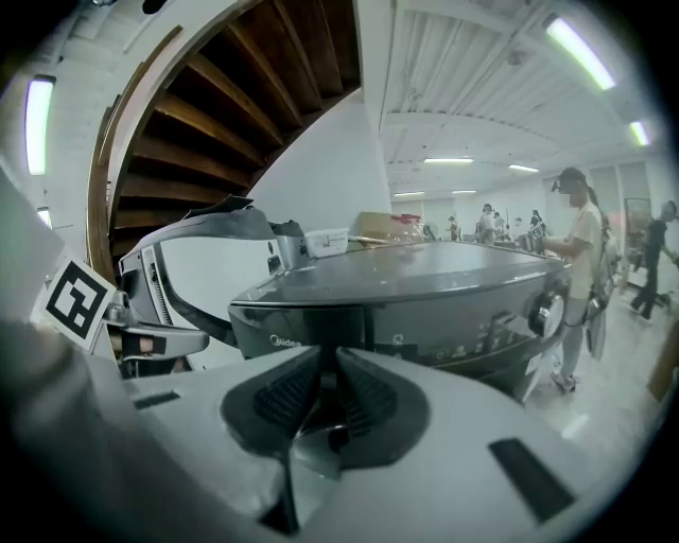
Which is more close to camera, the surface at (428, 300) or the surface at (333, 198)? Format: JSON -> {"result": "surface at (428, 300)"}
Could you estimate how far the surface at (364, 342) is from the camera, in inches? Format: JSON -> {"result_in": 6.6}
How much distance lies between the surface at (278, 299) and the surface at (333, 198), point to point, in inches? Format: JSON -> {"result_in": 57.6}
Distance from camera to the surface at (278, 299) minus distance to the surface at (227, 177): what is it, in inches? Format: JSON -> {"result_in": -35.5}
